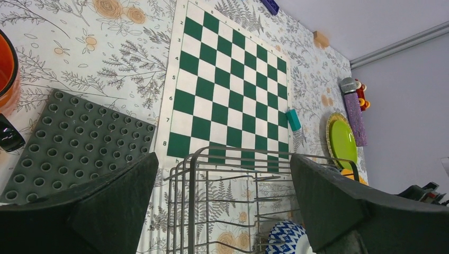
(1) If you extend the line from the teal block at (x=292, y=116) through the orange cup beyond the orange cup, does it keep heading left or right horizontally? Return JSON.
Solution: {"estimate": "left"}
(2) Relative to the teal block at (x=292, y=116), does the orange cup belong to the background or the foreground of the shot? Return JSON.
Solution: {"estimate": "the foreground"}
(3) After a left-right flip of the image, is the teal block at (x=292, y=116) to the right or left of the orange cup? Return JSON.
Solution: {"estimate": "left"}
